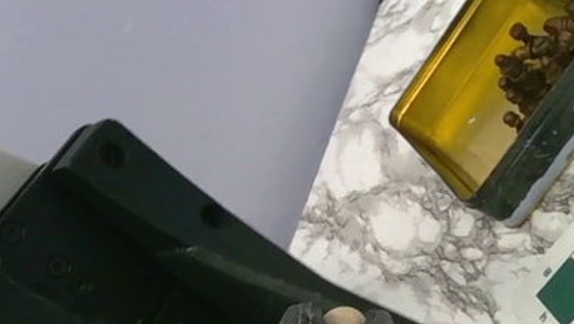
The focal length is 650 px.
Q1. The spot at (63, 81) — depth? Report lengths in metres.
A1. Roughly 0.735 m from the viewpoint.

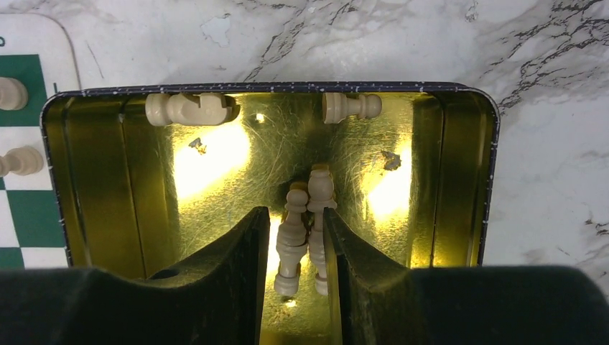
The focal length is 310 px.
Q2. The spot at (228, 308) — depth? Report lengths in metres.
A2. Roughly 0.072 m from the viewpoint.

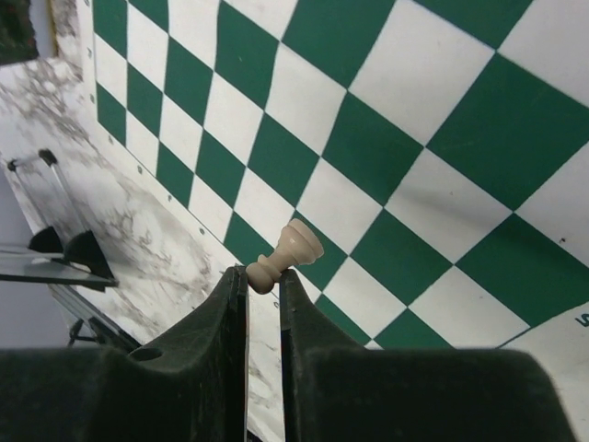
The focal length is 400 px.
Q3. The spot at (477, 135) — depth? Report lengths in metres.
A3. Roughly 0.137 m from the viewpoint.

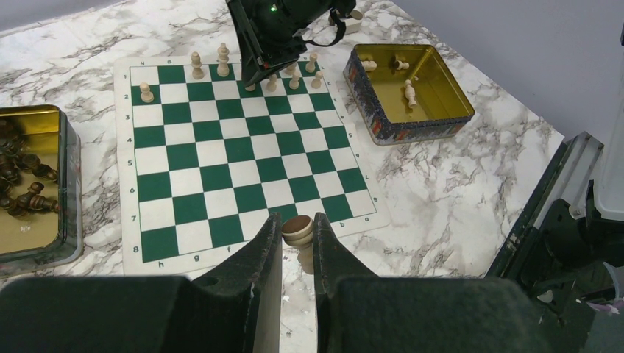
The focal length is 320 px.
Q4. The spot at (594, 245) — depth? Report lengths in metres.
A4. Roughly 0.407 m from the viewpoint.

